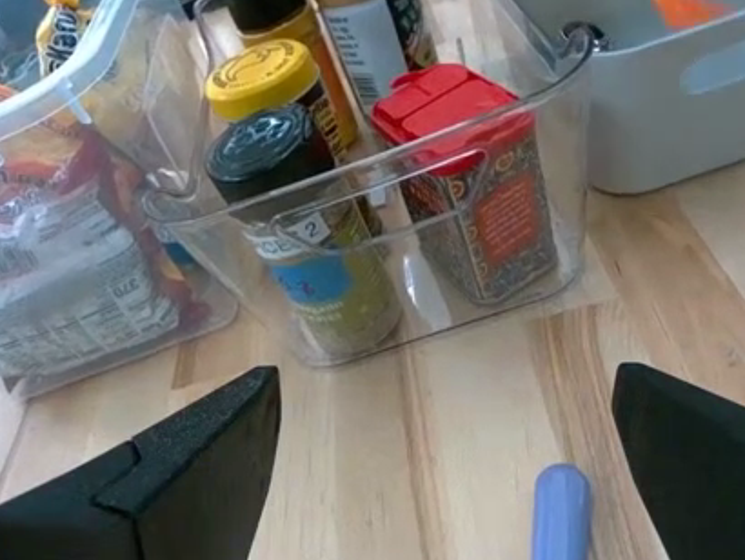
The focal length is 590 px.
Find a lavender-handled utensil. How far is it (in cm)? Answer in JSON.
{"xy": [560, 533], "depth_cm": 18.6}
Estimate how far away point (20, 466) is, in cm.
29.1
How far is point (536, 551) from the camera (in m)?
0.187
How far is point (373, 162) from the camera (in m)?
0.187
